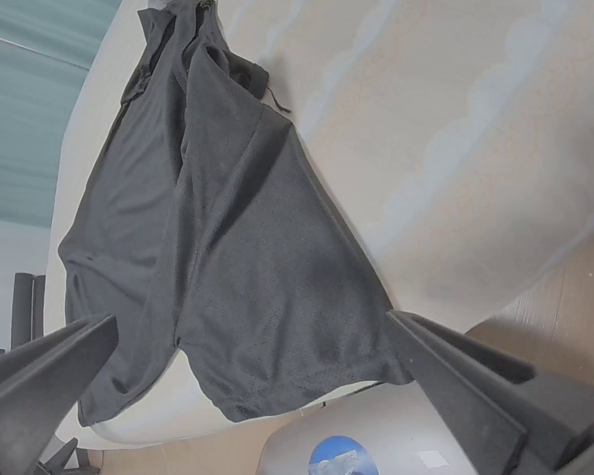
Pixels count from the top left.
distance from camera to the point at column 148, row 408 (inches) ... 10.3
camera-to-point at column 289, row 366 distance (inches) ... 6.0
the point at column 469, row 48 depth (inches) ... 4.1
